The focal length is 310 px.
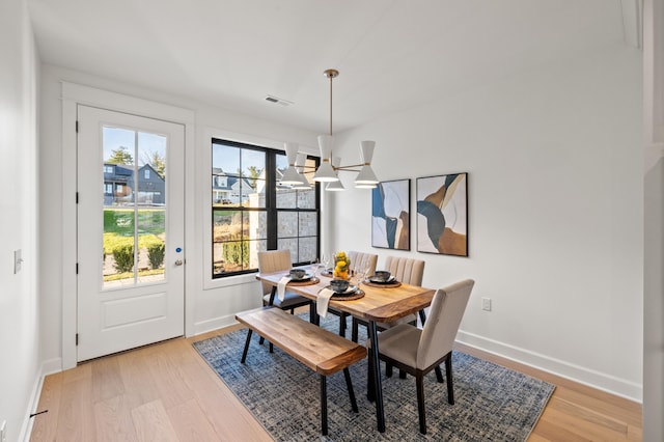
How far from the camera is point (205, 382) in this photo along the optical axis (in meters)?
2.53

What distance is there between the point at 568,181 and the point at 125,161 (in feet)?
13.5

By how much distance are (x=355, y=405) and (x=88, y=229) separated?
9.20 feet

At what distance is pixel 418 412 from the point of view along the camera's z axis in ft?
6.75

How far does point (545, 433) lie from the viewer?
77.3 inches

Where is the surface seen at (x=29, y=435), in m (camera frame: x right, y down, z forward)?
(-1.89, 1.34, 1.92)

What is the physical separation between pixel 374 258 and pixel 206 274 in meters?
1.97

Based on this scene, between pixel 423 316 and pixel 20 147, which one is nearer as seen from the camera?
pixel 20 147

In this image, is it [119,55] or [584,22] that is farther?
[119,55]

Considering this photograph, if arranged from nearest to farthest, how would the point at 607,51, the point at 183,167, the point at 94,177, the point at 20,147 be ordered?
the point at 20,147 < the point at 607,51 < the point at 94,177 < the point at 183,167

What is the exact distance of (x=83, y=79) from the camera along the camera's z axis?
2822 mm

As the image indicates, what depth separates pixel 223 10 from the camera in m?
1.99

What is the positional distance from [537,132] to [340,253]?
2.08 metres

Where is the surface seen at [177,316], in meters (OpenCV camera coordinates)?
(-1.71, 1.06, 3.40)

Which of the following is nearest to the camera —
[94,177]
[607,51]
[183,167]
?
[607,51]

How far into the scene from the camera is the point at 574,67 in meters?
2.56

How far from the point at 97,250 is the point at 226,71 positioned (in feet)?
6.84

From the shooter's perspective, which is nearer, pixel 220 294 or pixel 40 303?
pixel 40 303

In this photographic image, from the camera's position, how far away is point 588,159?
2.50m

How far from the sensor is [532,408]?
2191mm

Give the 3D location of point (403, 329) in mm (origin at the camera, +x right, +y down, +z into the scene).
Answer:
(563, 859, 2430)

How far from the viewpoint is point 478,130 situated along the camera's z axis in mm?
3143

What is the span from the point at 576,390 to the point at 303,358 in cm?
220
